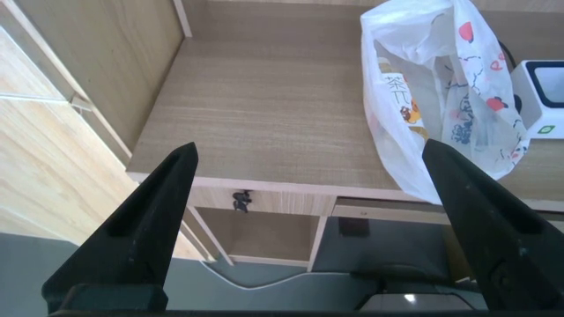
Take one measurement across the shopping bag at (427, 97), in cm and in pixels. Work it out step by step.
Actual size ≈ 22.6 cm
Edge pixels: (365, 117), (508, 72)
Apparent size = sqrt((508 - 365)^2 + (117 - 72)^2) = 150 px
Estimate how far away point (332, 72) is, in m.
0.54
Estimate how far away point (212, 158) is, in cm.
43.6
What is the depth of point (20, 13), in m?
0.28
